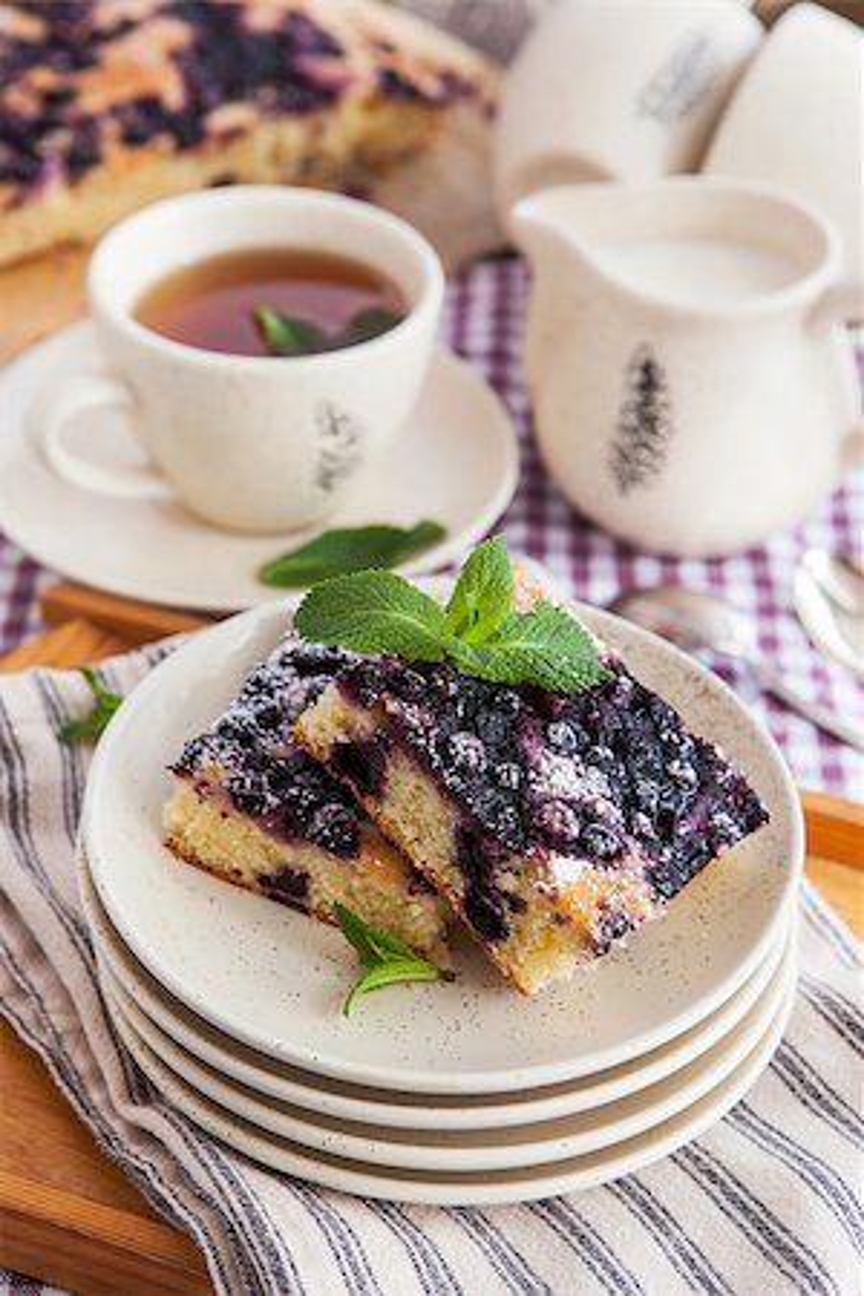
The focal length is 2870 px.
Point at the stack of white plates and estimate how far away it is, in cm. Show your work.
Pixel: (456, 1038)
Opposite edges: (93, 934), (779, 1038)
Span in pixels = sqrt((779 - 93)^2 + (1038 - 934)^2) = 694 px
Physical span: about 14.6 cm
Depth = focal length * physical span / span in pixels = 2870 * 14.6 / 694 = 60.4 cm
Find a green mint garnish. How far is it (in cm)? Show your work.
Pixel: (456, 626)
Opposite edges: (303, 600), (597, 649)
Span in pixels = sqrt((597 - 303)^2 + (649 - 600)^2) = 298 px
Physical span: about 6.5 cm
Depth = focal length * physical span / span in pixels = 2870 * 6.5 / 298 = 62.6 cm
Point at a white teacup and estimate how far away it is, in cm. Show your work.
Pixel: (237, 398)
Opposite edges: (61, 473), (433, 254)
Span in pixels = sqrt((433 - 61)^2 + (473 - 254)^2) = 432 px
Physical span: about 12.5 cm
Depth = focal length * physical span / span in pixels = 2870 * 12.5 / 432 = 83.0 cm
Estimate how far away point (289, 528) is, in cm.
84.9
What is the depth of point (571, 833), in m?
0.595
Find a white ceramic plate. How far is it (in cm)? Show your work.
Pixel: (424, 1020)
Opposite edges: (90, 865), (770, 946)
Span in pixels = sqrt((770 - 90)^2 + (946 - 865)^2) = 685 px
Physical span: about 14.7 cm
Depth = focal length * physical span / span in pixels = 2870 * 14.7 / 685 = 61.6 cm
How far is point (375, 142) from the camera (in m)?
1.073
